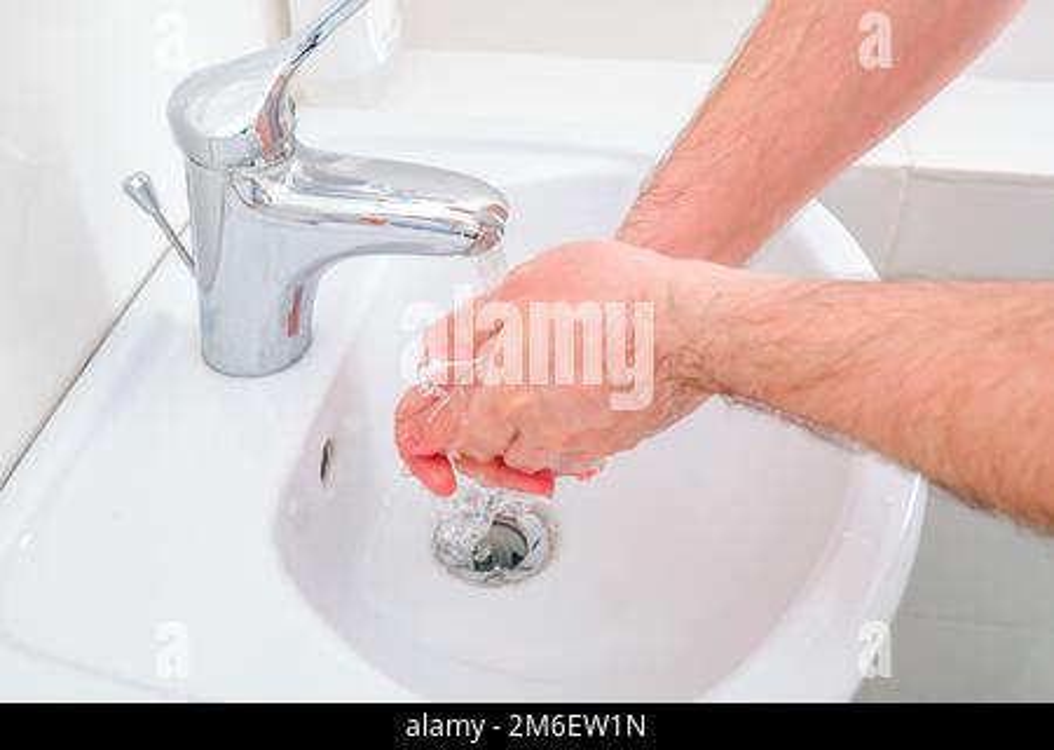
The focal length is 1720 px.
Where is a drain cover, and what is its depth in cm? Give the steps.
Position in the image: (502, 551)
Edge pixels: (450, 570), (546, 535)
Size in the image = √((546 − 450)² + (570 − 535)²) = 102 px
True size ≈ 5.6 cm
Distance from the camera = focal length × true size / size in the image = 1720 × 5.6 / 102 = 94.4 cm
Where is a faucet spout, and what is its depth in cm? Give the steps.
Position in the image: (315, 235)
Edge pixels: (200, 289), (481, 181)
Size in the image = √((481 − 200)² + (289 − 181)²) = 301 px
True size ≈ 14.4 cm
Distance from the camera = focal length × true size / size in the image = 1720 × 14.4 / 301 = 82.3 cm
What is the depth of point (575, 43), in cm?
122.7
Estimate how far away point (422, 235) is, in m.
0.83
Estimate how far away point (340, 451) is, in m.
0.91
